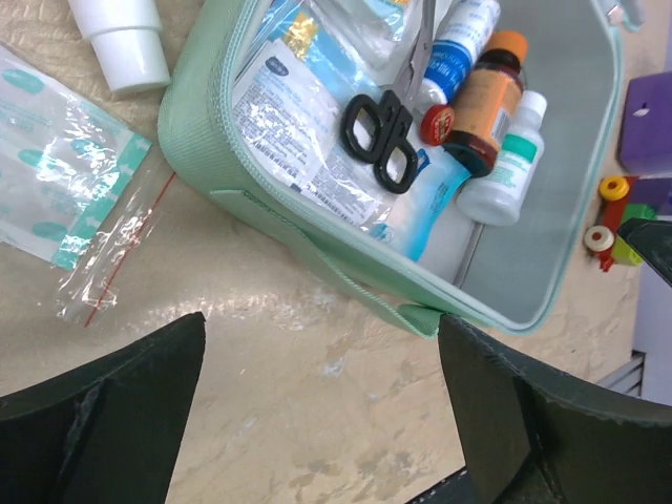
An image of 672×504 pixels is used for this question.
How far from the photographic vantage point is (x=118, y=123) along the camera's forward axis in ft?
0.592

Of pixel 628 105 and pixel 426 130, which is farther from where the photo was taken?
pixel 628 105

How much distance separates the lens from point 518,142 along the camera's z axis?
0.289 meters

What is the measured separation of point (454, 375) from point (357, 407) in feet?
0.591

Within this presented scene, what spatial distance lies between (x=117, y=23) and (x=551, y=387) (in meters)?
0.187

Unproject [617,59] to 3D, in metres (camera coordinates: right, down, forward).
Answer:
(0.197, -0.140, 0.290)

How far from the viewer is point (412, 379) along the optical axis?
1.064 ft

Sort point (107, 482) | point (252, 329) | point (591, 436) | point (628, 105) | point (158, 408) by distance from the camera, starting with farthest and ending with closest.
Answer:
1. point (628, 105)
2. point (252, 329)
3. point (158, 408)
4. point (107, 482)
5. point (591, 436)

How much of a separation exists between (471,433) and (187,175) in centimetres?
15.5

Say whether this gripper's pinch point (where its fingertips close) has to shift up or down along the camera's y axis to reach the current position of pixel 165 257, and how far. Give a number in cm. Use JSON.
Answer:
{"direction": "up", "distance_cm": 2.3}

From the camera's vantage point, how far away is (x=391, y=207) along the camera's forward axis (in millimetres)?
233

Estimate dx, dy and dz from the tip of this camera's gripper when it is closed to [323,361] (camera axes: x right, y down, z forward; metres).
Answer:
(-0.004, 0.045, 0.121)

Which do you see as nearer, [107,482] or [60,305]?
[107,482]

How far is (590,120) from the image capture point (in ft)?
0.977

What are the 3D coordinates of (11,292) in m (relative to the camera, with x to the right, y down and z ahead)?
(-0.138, 0.015, 0.168)

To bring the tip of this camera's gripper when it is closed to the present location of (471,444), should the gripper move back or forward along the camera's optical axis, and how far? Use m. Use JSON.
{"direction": "back", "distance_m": 0.035}

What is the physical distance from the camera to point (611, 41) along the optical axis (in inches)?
11.11

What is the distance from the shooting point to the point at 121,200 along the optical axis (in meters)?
0.185

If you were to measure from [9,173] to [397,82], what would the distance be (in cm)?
19.0

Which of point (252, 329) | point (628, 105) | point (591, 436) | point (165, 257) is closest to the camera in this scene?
point (591, 436)

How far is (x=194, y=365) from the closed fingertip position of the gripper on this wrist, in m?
0.045

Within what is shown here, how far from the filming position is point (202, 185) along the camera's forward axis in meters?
0.184

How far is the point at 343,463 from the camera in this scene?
0.292 metres

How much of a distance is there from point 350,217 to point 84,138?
128mm

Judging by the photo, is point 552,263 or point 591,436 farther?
point 552,263

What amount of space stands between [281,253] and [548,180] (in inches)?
8.15

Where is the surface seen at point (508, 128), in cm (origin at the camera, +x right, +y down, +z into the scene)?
(11.3, -8.6, 27.7)
